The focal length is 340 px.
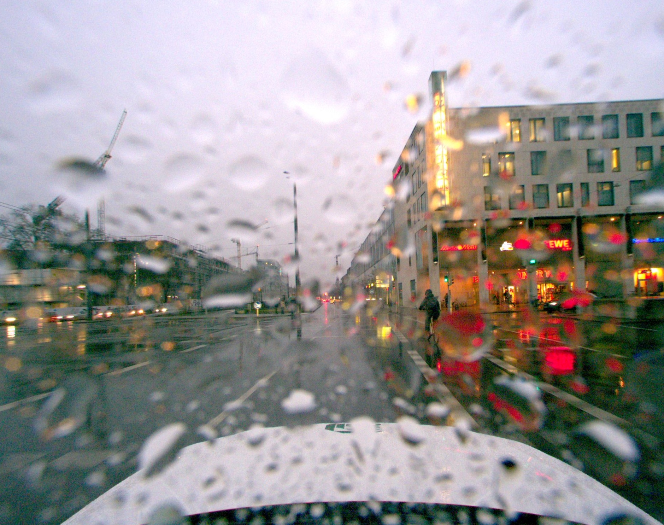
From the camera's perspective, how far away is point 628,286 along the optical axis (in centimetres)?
3407

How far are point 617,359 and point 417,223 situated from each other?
112ft

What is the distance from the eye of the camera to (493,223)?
3777cm

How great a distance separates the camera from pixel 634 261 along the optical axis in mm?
34128

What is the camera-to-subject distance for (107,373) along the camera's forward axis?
7.27 m

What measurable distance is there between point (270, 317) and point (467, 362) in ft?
79.8

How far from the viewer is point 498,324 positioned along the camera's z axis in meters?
14.5

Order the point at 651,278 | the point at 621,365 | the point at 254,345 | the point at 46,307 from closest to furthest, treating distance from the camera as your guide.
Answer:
1. the point at 621,365
2. the point at 254,345
3. the point at 651,278
4. the point at 46,307

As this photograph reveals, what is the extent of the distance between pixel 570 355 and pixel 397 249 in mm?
45412

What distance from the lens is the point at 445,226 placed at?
1509 inches

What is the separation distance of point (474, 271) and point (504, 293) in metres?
4.40

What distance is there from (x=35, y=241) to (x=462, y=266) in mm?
74160

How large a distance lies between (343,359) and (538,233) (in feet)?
127

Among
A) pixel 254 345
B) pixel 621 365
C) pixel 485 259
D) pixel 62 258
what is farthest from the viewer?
pixel 62 258

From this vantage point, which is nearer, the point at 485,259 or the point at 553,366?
the point at 553,366

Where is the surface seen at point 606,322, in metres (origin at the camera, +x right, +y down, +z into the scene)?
(11.40, 2.46, 13.46)

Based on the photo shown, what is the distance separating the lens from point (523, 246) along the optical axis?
35.4 meters

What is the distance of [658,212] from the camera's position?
34363mm

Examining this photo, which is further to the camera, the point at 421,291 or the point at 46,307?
the point at 46,307

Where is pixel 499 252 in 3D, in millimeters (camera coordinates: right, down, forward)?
(19142, -1040, 38360)

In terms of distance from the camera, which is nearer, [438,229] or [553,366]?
[553,366]

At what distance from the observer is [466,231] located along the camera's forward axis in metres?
38.9

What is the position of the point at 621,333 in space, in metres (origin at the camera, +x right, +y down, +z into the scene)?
(12.97, 3.12, 14.46)
